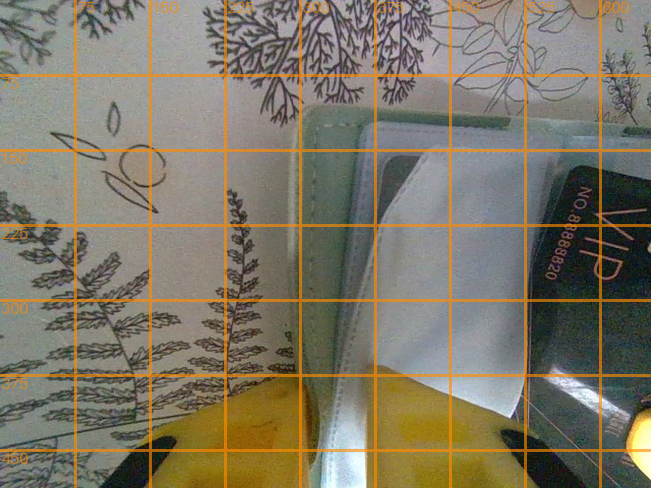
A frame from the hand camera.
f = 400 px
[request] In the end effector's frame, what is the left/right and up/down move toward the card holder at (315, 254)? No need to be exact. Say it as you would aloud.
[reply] left: five millimetres; up: thirty-three millimetres
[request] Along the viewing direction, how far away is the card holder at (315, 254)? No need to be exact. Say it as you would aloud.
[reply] eighty-five millimetres
